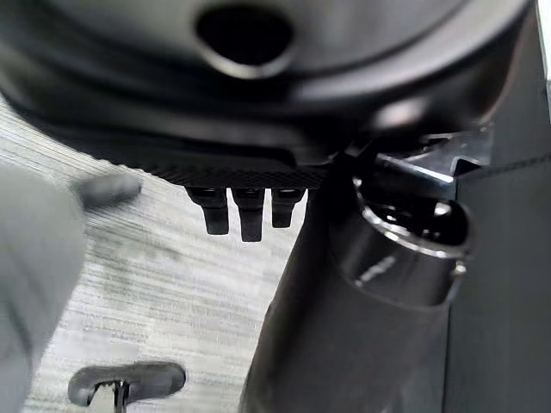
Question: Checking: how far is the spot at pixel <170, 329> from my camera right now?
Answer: 0.586 metres

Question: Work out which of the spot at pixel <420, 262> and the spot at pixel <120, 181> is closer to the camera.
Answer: The spot at pixel <420, 262>

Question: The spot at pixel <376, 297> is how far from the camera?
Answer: 0.072 metres

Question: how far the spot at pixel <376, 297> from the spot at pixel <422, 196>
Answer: 0.029 metres

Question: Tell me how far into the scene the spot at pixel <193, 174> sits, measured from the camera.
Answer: 0.077 metres

